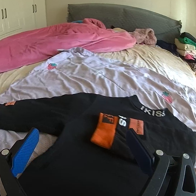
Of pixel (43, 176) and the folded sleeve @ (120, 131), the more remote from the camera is the folded sleeve @ (120, 131).
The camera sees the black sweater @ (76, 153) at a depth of 21 cm.
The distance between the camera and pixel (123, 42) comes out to 88 cm.
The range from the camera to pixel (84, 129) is 25 cm.
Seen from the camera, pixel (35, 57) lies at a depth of 61 cm.
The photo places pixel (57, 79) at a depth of 42 cm.
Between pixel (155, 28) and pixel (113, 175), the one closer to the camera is pixel (113, 175).
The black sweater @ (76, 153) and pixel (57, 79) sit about 32 cm from each other.
